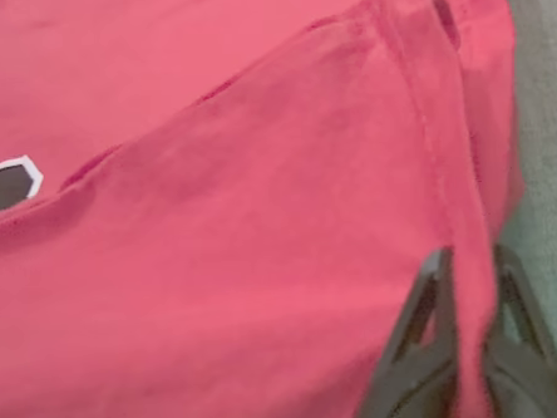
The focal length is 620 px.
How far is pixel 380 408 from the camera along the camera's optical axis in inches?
2.82

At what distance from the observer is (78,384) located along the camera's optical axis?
139 mm

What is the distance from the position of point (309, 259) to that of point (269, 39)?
10.1 cm

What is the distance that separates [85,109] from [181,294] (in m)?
0.093

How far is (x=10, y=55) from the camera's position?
258 millimetres

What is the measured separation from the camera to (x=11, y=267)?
18.1cm

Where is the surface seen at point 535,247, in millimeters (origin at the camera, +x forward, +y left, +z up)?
(146, -63, -10)

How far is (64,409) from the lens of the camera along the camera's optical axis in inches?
5.49

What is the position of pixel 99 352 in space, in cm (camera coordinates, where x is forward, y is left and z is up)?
(14.2, 3.5, -3.0)

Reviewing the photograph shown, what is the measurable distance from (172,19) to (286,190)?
0.122 m

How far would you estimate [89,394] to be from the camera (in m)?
0.138

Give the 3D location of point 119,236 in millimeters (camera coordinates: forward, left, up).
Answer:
(171, 38, -7)

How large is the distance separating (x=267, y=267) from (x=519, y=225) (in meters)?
0.064

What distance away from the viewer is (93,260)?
0.170 m

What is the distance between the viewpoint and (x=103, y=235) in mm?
173

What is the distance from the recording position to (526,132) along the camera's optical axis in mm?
169
